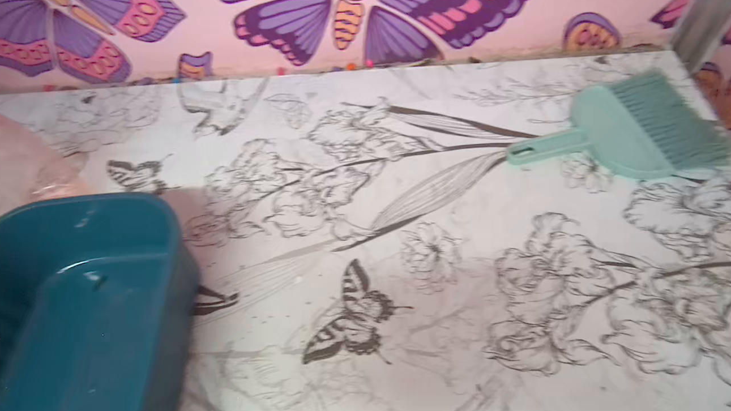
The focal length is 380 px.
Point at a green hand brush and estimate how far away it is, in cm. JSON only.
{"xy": [640, 129], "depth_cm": 37.0}
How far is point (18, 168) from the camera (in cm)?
32.9
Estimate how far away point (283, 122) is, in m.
0.421
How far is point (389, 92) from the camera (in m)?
0.433
